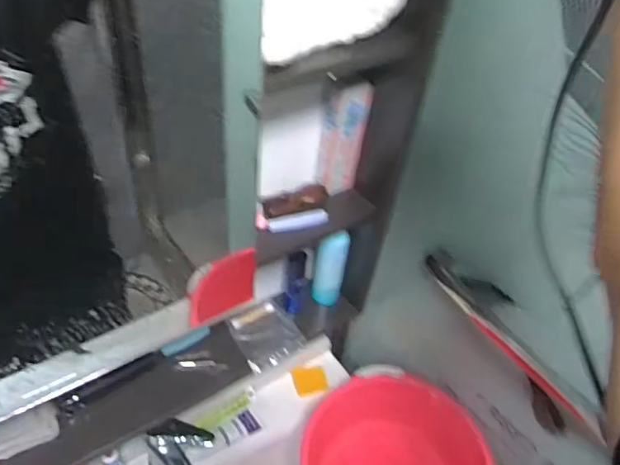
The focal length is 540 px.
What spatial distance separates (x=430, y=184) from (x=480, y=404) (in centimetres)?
37.3

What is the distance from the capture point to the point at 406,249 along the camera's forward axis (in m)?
0.972

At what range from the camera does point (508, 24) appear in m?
0.674

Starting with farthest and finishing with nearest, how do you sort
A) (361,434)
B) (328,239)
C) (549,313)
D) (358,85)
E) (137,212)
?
(137,212) > (361,434) > (328,239) > (549,313) > (358,85)

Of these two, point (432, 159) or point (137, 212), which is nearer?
point (432, 159)

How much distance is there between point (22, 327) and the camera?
3.171 ft

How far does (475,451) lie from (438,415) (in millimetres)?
75

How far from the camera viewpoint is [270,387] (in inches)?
40.17

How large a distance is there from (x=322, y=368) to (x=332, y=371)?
0.131 feet

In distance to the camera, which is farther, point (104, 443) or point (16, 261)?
point (16, 261)

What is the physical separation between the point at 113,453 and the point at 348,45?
0.652 meters

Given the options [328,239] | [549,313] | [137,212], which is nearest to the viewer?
[549,313]

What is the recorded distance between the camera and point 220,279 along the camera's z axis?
1.015m

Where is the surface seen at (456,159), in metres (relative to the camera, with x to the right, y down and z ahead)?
(0.218, -0.106, 0.834)

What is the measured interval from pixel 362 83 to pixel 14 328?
772mm

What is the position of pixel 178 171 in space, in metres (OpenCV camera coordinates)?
(-0.500, -0.226, 2.021)

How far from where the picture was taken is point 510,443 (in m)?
0.846

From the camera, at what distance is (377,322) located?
1.054m

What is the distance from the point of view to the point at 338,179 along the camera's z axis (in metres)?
0.744

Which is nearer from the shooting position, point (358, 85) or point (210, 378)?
point (358, 85)

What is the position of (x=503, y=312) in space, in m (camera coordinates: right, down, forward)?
(0.283, 0.121, 0.804)

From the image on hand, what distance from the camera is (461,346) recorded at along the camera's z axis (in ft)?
3.006

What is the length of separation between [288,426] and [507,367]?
1.350ft
